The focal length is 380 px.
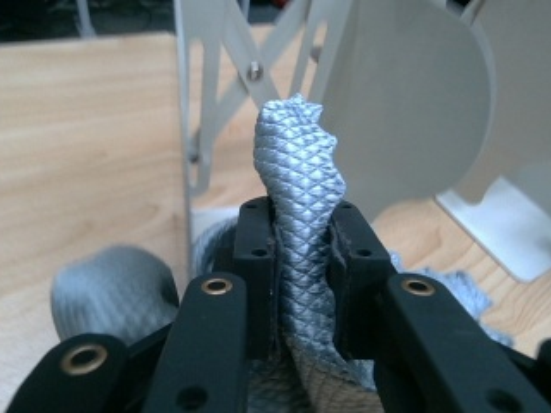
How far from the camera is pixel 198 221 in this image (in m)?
0.247

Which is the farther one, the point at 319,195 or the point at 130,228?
the point at 130,228

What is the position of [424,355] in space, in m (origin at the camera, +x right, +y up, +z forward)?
(0.022, -0.022, 0.056)

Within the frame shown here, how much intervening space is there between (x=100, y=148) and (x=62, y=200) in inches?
2.13

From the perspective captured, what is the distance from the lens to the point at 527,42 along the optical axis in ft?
0.716

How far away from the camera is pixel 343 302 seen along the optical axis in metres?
0.080

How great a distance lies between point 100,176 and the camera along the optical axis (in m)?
0.256

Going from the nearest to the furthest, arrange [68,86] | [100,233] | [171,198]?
[100,233] < [171,198] < [68,86]

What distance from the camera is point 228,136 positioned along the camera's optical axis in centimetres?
31.1

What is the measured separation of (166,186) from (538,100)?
0.238m

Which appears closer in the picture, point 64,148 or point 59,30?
point 64,148

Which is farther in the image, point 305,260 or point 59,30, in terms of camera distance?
point 59,30

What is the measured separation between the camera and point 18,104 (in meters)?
0.288

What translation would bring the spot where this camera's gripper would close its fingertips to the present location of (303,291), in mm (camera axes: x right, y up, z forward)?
(2, -13, -24)

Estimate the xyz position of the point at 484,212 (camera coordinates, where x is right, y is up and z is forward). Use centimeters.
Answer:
(16.8, -0.5, 30.8)

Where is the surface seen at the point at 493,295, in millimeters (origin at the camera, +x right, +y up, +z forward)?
(145, -59, 255)

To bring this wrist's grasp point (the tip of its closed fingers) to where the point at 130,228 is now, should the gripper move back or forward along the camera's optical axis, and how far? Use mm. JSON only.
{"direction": "forward", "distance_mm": 120}

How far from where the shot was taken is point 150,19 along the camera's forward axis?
5.678ft

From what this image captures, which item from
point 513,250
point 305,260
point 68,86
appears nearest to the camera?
point 305,260

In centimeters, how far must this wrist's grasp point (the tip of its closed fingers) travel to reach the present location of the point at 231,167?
18.2

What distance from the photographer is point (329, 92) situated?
0.220m

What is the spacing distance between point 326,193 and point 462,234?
0.229 meters

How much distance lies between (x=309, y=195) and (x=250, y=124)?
24.2 centimetres

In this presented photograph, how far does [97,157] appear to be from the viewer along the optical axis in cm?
26.7

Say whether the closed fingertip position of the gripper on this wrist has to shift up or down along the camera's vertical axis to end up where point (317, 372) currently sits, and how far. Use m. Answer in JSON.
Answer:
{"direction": "down", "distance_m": 0.030}

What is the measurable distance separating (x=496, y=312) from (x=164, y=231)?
0.724ft

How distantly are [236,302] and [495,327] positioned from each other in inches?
9.11
